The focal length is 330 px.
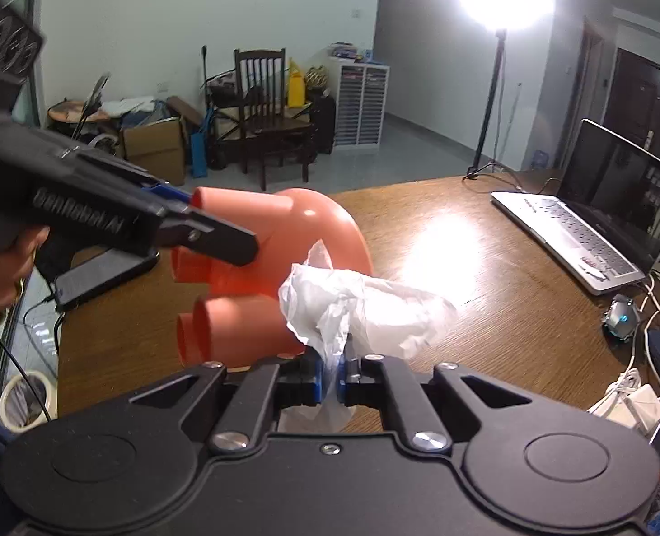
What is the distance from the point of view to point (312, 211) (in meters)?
0.18

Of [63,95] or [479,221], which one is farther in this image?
[63,95]

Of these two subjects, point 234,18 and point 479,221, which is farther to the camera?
point 234,18

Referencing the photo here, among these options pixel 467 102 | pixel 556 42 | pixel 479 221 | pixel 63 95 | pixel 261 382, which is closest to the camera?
pixel 261 382

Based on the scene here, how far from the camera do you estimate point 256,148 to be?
224.4cm

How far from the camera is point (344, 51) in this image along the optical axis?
8.157 feet

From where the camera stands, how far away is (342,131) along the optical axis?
9.546 ft

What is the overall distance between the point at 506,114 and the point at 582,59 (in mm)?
1405

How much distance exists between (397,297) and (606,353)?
0.38 metres

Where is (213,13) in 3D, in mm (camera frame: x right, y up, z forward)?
(-934, 2035, 2019)

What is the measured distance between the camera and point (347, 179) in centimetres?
249.1

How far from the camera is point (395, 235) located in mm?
495

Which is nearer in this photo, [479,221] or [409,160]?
[479,221]

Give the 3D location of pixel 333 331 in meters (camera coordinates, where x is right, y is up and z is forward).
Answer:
(0.001, -0.022, 0.115)

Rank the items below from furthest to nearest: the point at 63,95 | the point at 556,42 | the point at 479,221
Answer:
the point at 556,42 → the point at 63,95 → the point at 479,221

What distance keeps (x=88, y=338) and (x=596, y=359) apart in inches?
23.09

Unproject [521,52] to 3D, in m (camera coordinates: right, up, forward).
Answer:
(1.892, 2.109, 2.416)

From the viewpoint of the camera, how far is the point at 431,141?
361.5 centimetres

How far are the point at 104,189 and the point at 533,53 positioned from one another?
11.905 ft

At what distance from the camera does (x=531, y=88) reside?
2.50 m

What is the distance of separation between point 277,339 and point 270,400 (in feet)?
0.31

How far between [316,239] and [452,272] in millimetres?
307

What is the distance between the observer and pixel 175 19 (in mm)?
1904
